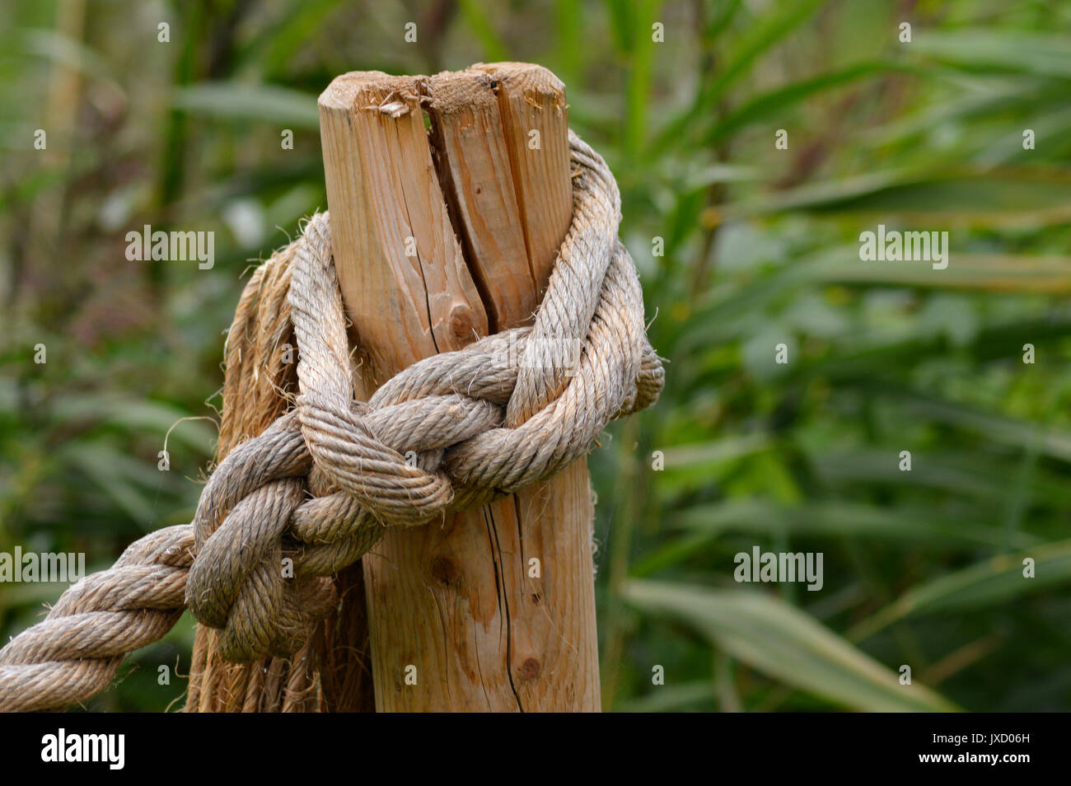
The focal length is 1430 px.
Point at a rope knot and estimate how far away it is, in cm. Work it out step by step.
Position in the image: (413, 429)
Edge pixels: (186, 596), (632, 271)
Span in the image = sqrt((632 - 186)^2 + (596 - 271)^2) = 552 px
True span ≈ 20.1 cm
Distance = focal length * true span / span in the image = 1430 * 20.1 / 552 = 52.1 cm
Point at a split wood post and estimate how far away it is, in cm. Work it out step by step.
Position in the image: (442, 299)
Edge pixels: (432, 79), (496, 706)
Span in the image = sqrt((496 - 432)^2 + (706 - 79)^2) = 630 px
True span ≈ 23.7 cm
Distance = focal length * true span / span in the image = 1430 * 23.7 / 630 = 53.8 cm
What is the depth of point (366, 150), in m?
0.524
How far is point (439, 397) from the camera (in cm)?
51.5
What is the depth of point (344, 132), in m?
0.526
